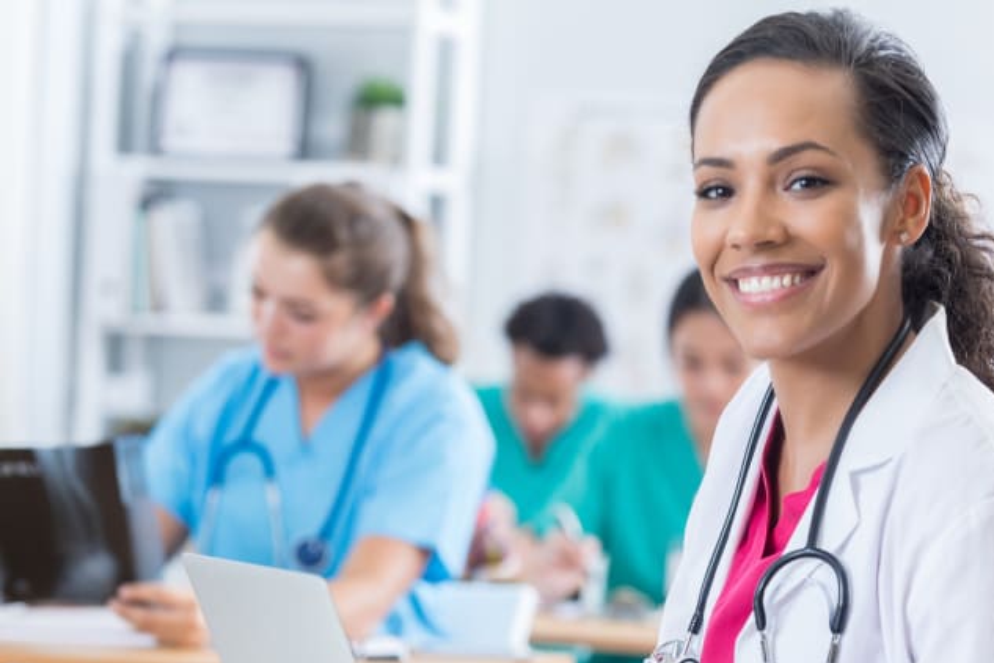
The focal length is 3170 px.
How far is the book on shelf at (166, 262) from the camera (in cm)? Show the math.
Edges: (170, 196), (170, 313)
True span ≈ 23.3 cm
Span in pixels = 313 − 196 = 117 px
Distance = focal length × true span ÷ span in pixels = 3170 × 23.3 ÷ 117 = 631.3 cm
